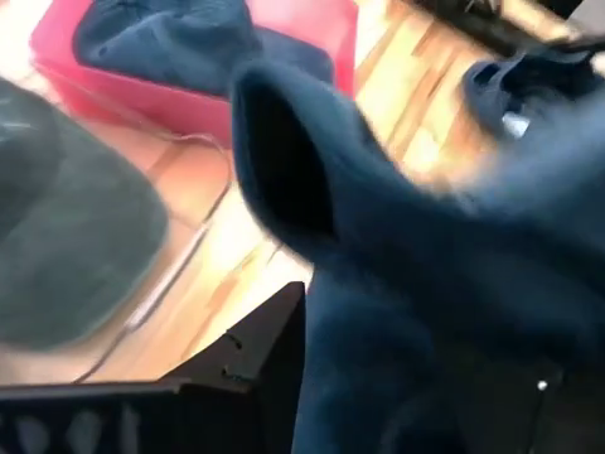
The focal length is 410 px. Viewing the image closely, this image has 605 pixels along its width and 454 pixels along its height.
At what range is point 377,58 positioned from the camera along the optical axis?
0.493m

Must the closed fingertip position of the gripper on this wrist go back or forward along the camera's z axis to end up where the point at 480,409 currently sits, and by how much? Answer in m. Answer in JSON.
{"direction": "back", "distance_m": 0.033}

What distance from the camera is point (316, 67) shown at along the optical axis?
36.3cm

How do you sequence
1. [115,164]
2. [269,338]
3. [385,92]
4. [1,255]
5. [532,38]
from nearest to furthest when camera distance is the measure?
[269,338], [1,255], [115,164], [385,92], [532,38]

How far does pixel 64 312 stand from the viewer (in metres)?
0.262

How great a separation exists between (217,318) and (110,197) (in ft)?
0.380

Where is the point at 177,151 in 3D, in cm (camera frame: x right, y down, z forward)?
(-11.1, -6.7, 37.6)

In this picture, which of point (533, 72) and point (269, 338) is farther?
point (533, 72)

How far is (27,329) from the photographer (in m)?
0.263

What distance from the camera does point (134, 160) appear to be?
364 mm

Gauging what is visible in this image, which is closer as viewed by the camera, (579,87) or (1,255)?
(1,255)

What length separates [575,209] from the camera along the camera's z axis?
7.4 centimetres

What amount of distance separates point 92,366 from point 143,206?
114 millimetres

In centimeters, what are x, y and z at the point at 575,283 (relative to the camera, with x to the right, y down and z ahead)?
(5.5, 1.1, 7.7)

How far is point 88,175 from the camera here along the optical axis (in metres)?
0.280

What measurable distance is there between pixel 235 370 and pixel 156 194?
27.5 cm

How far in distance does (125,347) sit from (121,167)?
12.8 centimetres

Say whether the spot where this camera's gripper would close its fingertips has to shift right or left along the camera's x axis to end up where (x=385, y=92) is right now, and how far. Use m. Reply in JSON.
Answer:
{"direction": "right", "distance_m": 0.078}

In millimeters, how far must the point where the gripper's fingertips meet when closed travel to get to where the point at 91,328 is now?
229

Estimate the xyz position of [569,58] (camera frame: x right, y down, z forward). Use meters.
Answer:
(0.331, -0.210, 0.479)

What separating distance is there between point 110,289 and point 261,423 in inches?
9.35

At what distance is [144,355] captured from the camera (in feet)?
0.975

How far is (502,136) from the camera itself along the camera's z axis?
463mm

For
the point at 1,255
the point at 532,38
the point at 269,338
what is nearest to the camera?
the point at 269,338

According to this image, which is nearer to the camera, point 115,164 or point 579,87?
point 115,164

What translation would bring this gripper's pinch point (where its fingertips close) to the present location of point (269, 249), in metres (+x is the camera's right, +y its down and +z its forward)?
(-0.047, -0.001, 0.245)

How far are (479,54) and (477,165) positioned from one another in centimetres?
19.8
